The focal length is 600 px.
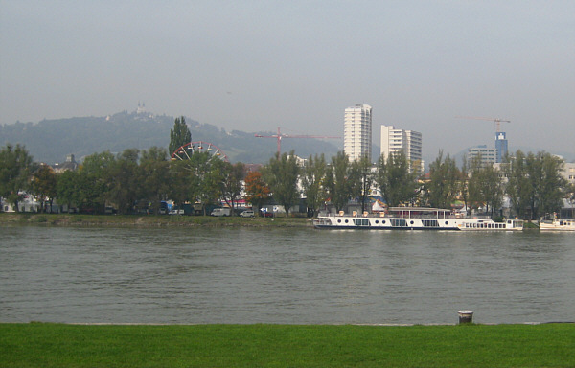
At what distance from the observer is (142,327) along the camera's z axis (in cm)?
1270

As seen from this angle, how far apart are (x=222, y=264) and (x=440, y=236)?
3685 centimetres

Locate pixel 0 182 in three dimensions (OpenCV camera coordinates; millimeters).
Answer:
(-37217, -186, 77938)

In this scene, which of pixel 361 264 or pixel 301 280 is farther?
pixel 361 264

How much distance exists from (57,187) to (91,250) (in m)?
42.6

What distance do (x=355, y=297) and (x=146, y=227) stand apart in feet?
174

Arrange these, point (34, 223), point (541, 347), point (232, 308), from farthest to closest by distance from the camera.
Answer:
point (34, 223) > point (232, 308) > point (541, 347)

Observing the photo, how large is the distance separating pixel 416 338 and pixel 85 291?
16294 millimetres

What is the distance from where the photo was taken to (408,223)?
7700 cm

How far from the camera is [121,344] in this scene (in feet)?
36.1

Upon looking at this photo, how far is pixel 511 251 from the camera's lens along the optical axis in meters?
45.5

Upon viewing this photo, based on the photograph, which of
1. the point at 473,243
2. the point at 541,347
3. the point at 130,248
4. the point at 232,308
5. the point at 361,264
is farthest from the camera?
the point at 473,243

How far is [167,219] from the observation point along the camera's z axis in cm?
7812

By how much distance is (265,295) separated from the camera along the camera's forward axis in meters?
23.5

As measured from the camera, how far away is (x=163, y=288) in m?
25.1

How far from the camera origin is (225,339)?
1152cm

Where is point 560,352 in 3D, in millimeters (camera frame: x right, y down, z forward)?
(4873, 3006, 10742)

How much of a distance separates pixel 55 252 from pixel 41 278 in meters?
12.3

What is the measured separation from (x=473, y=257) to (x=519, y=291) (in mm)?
15621

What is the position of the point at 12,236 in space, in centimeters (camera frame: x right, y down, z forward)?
(-2407, 458, 5269)

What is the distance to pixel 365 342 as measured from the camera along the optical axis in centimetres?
1142

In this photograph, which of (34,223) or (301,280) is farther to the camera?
(34,223)
